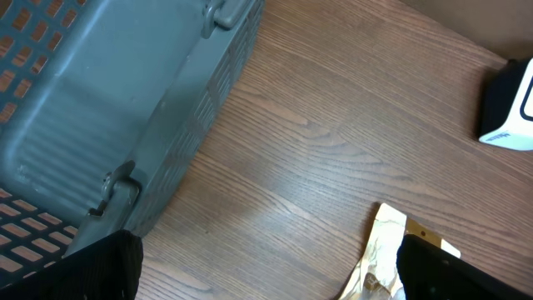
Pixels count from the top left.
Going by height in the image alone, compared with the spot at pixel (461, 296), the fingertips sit higher.
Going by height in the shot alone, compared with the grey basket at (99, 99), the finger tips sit lower.
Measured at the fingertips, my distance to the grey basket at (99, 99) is 40 centimetres.
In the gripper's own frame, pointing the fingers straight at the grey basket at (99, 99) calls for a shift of 25 centimetres left and 3 centimetres down.
